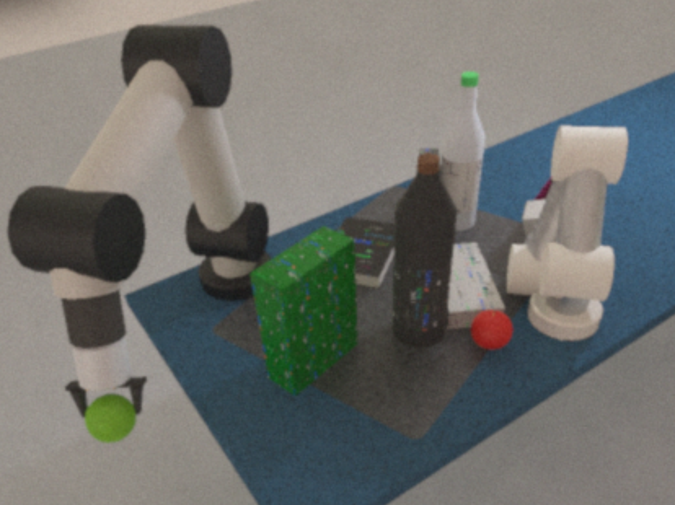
From where this photo was taken, how far away is the box at (307,308)? Roughly is fine. Say it as you would aloud. -> Eight hundred twenty-six millimetres
What distance is there between the box at (307,308) and the bottle at (423,256)? Roughly is fine. Say it as you would aloud. -> One hundred eighty-one millimetres
Give me the range from the camera to the spot at pixel (592,165). Roughly is fine. Say it as you would aloud. -> Nine hundred nineteen millimetres
